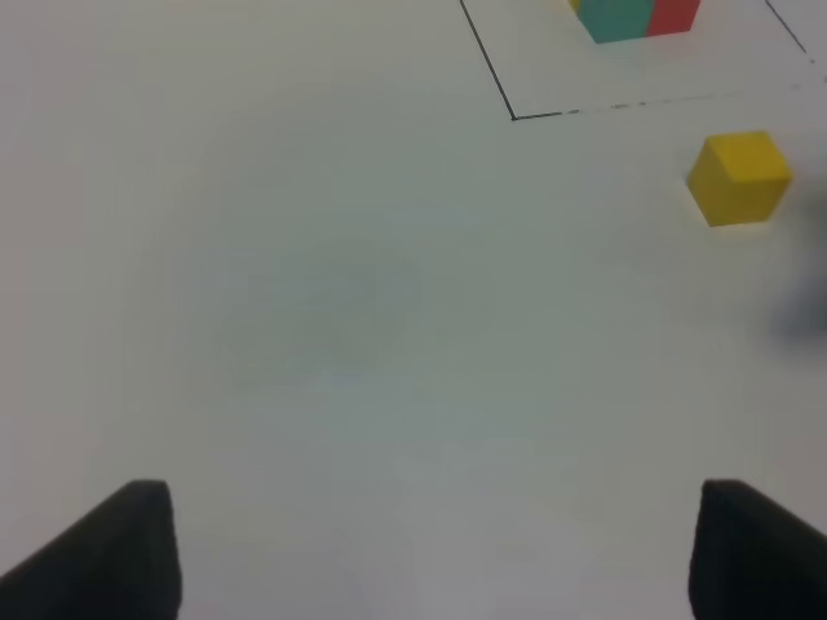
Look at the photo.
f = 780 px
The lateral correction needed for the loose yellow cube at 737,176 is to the right.
